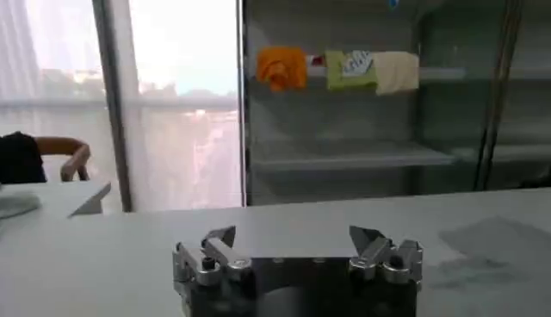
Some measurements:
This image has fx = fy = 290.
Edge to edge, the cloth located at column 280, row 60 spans 7.1 inches.
